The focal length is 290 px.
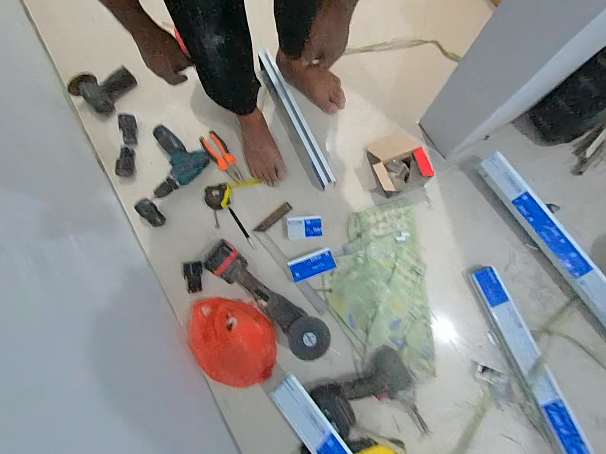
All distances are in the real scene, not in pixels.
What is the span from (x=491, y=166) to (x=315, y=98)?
53.3 cm

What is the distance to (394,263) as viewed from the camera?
2.575 feet

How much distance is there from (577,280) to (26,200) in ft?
3.982

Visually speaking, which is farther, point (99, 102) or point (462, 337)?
point (99, 102)

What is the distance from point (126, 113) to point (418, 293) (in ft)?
3.264

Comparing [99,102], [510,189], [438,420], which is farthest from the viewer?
[99,102]

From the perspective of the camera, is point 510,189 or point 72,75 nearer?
point 510,189

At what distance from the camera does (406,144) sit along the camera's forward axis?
83.9 centimetres

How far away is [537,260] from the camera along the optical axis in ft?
2.566

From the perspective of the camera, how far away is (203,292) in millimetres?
773

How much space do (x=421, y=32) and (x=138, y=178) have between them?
1.189 m

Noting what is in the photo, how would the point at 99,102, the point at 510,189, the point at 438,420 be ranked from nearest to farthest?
the point at 438,420
the point at 510,189
the point at 99,102

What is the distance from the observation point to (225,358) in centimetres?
69.5

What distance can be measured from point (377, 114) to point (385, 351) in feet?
2.221

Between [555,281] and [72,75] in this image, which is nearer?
[555,281]

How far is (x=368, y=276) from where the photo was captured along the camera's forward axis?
78.0 centimetres

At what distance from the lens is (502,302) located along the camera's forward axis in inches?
28.85

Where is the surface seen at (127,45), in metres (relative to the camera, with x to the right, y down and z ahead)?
(-0.537, -0.555, 0.887)

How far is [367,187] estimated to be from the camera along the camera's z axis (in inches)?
33.28

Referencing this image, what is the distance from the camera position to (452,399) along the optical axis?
71.0 centimetres

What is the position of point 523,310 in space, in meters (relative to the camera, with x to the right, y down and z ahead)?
(0.564, 0.214, 0.743)

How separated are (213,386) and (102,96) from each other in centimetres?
90.1

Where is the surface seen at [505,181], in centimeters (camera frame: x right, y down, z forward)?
(53.7, -12.1, 76.9)
